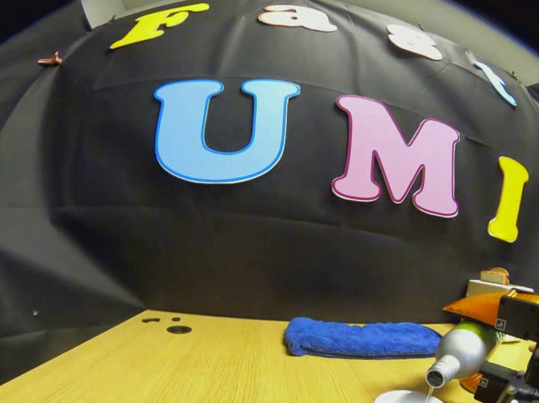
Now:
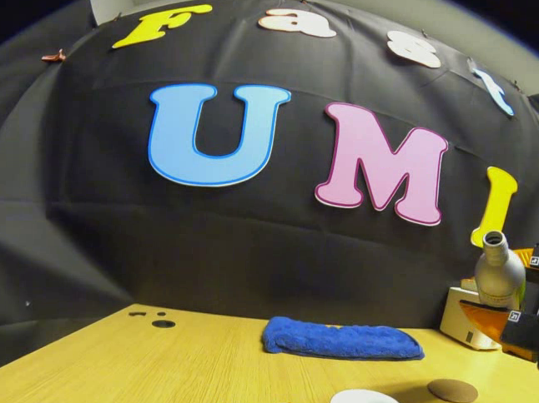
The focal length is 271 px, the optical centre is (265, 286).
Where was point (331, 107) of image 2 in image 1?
[342, 100]
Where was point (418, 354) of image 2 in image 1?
[445, 349]
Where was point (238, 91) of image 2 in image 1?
[245, 85]
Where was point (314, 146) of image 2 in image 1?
[327, 140]
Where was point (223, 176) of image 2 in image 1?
[235, 172]
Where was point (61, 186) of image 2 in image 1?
[66, 190]
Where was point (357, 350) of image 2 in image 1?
[385, 349]
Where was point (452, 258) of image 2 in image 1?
[471, 250]
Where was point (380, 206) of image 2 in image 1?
[398, 198]
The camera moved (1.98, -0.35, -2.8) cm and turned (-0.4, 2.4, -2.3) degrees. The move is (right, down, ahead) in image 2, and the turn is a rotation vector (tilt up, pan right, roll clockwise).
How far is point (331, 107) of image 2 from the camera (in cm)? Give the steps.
In image 1: (342, 100)
Lens distortion: too large to triangulate
Depth by eye ≈ 53.0 cm
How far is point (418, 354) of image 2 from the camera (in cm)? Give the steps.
In image 1: (445, 349)
Lens distortion: too large to triangulate
Depth by eye ≈ 49.6 cm
